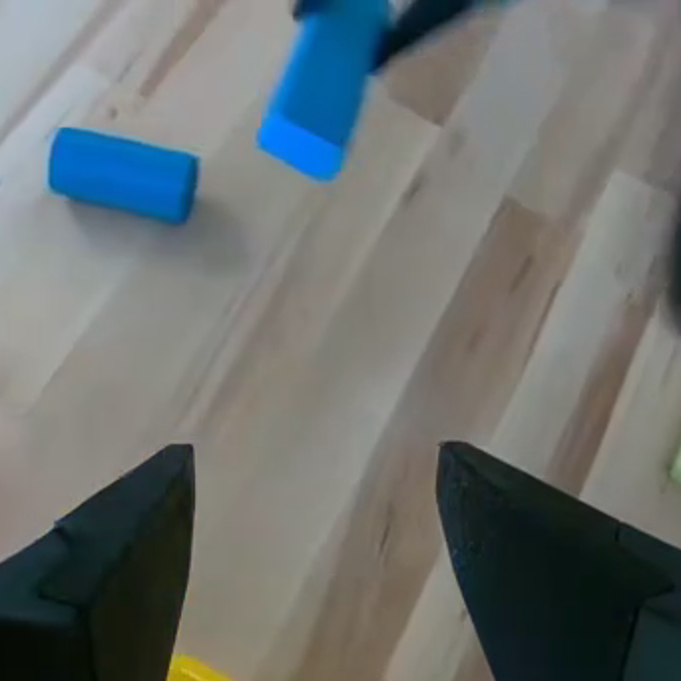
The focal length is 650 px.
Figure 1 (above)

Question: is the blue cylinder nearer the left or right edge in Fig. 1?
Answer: left

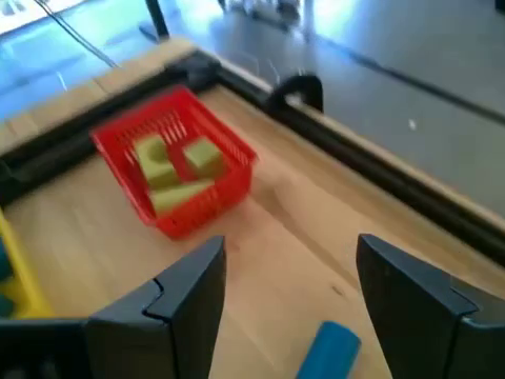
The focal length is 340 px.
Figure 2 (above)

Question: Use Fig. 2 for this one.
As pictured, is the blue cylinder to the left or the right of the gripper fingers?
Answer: right

